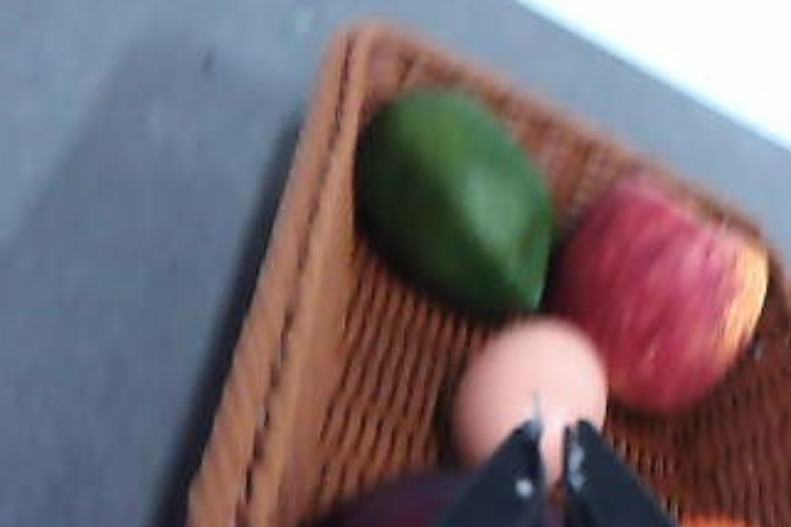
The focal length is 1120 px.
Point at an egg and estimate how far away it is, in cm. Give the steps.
Position in the image: (540, 368)
Endpoints: (461, 379), (605, 413)
Size in pixels = √((605 − 461)² + (413 − 379)²) = 148 px
Real size ≈ 4.2 cm
Depth = focal length × real size ÷ size in pixels = 1120 × 4.2 ÷ 148 = 31.8 cm
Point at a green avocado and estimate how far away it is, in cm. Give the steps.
Position in the image: (452, 195)
Endpoints: (373, 119), (544, 290)
Size in pixels = √((544 − 373)² + (290 − 119)²) = 242 px
Real size ≈ 8.1 cm
Depth = focal length × real size ÷ size in pixels = 1120 × 8.1 ÷ 242 = 37.5 cm
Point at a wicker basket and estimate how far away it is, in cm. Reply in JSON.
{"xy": [348, 355], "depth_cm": 33.6}
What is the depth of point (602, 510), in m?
0.103
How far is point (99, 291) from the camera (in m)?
0.315
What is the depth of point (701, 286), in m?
0.361
